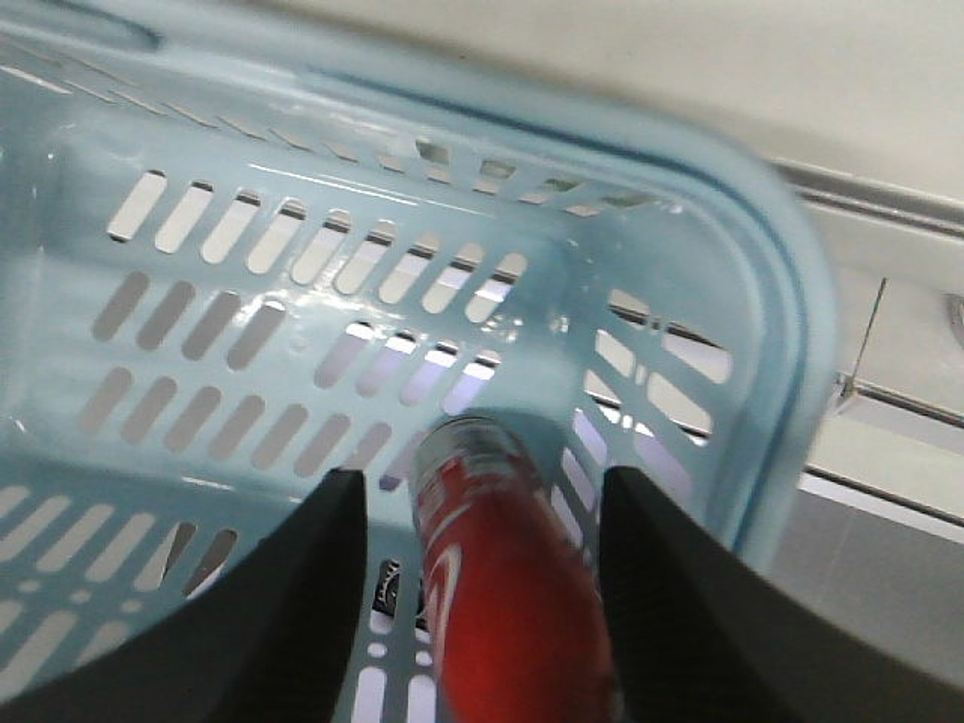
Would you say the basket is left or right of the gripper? left
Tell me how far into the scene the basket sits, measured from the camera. 290 millimeters
